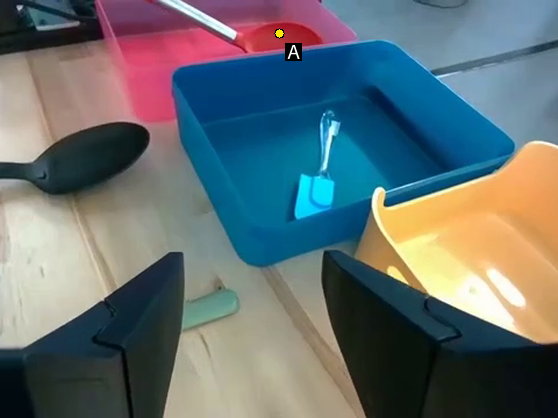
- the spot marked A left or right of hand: Right.
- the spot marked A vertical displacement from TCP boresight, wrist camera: 9.0 centimetres up.
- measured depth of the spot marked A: 46.7 centimetres.
